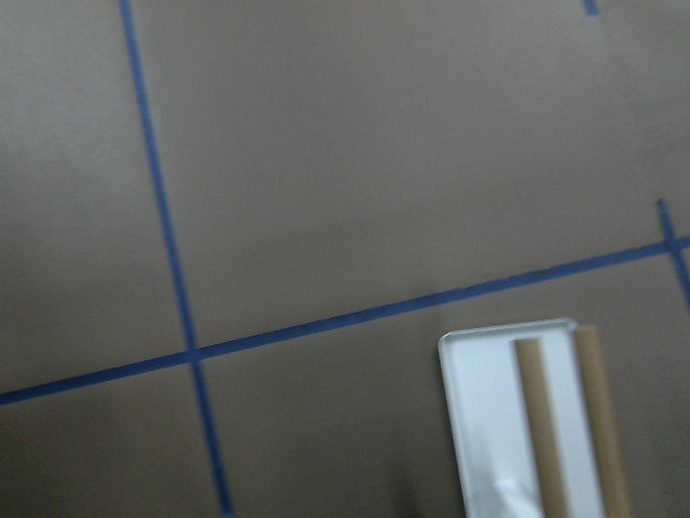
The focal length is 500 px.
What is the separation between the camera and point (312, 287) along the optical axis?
1.373 feet

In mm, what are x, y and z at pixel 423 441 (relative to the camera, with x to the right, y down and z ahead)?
(61, 141, 394)

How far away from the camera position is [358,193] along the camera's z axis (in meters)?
0.423

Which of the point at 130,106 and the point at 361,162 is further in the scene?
the point at 130,106

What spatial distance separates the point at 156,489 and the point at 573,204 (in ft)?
1.350

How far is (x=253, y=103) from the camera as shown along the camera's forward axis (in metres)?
0.443

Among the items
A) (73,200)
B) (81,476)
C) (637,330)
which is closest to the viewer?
(637,330)

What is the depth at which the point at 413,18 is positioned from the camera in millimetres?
438

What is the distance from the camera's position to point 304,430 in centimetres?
40.5

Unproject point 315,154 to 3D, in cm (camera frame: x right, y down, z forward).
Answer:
(-2.6, -9.2, 43.1)

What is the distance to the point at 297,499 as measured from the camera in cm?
40.0

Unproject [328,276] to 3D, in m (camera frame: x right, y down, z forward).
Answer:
(-0.014, 0.012, 0.418)

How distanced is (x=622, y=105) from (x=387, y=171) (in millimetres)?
199

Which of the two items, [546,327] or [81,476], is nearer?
[546,327]

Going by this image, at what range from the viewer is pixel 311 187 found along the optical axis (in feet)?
1.406

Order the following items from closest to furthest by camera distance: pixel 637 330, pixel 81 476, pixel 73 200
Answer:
pixel 637 330 < pixel 81 476 < pixel 73 200

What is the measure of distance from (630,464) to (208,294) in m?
0.358

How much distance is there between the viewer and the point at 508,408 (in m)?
0.389

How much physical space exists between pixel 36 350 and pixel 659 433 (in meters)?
0.514

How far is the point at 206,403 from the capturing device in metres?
0.416

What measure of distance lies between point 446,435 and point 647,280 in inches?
7.81

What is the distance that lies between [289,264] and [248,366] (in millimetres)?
91

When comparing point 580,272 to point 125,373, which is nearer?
point 580,272
